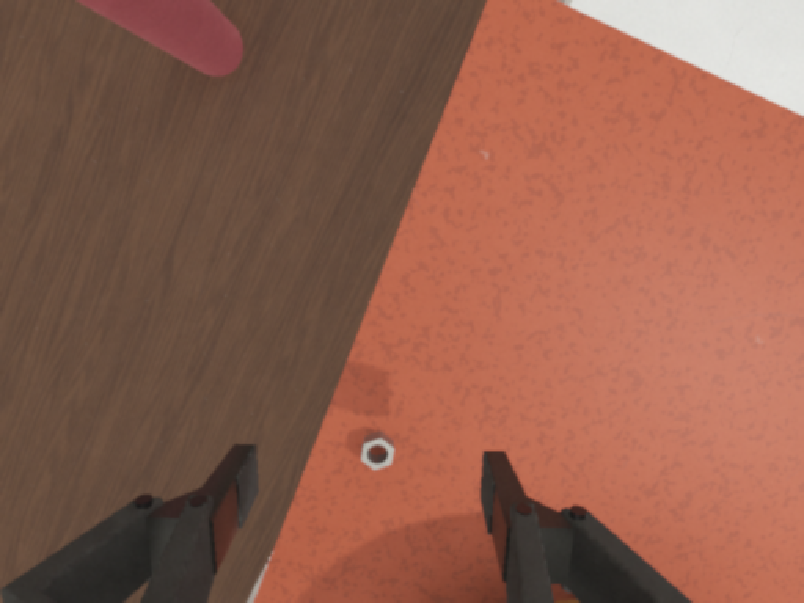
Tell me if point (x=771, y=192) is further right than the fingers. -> yes
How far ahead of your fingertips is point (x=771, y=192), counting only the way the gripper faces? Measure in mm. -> 47 mm
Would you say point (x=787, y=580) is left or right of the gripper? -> right
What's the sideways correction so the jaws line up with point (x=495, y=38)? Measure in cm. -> right: 4.4 cm
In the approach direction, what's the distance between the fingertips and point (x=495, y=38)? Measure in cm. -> 4.3 cm
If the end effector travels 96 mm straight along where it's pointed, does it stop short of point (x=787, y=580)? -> no
